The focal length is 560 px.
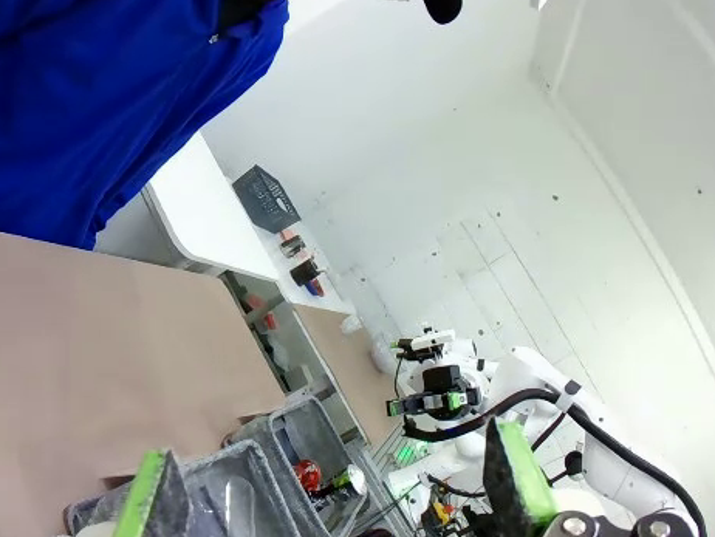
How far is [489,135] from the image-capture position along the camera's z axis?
353.9 cm

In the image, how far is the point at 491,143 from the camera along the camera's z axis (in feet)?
11.595

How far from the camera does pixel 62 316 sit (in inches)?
24.70

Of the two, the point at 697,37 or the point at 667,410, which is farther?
the point at 667,410

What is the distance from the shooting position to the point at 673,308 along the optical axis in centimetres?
319.2

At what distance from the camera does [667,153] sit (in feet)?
8.060

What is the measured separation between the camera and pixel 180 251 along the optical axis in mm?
1154

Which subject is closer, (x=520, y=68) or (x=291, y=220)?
(x=291, y=220)

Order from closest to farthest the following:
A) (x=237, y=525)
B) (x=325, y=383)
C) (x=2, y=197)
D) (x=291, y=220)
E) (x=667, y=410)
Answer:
(x=2, y=197), (x=237, y=525), (x=325, y=383), (x=291, y=220), (x=667, y=410)

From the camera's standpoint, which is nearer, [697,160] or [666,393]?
[697,160]

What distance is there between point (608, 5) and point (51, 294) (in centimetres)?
242.4

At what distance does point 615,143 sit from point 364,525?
240.7 centimetres

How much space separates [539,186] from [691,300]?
1.218 meters

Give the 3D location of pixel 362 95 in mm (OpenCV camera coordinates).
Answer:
(39, -963, 3030)

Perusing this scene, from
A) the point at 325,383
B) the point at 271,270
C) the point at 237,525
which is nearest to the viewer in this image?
the point at 237,525

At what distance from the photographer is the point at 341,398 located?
6.846ft

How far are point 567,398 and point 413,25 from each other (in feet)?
7.342

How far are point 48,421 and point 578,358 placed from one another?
336.0 cm

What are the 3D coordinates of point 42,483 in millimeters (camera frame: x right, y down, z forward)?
(-298, 203, 447)

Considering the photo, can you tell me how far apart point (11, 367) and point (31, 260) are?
181 millimetres

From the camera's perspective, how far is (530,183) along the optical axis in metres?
3.465

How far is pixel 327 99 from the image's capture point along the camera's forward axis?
9.735 feet

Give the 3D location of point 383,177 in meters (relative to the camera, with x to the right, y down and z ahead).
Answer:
(0.175, -0.613, 3.740)
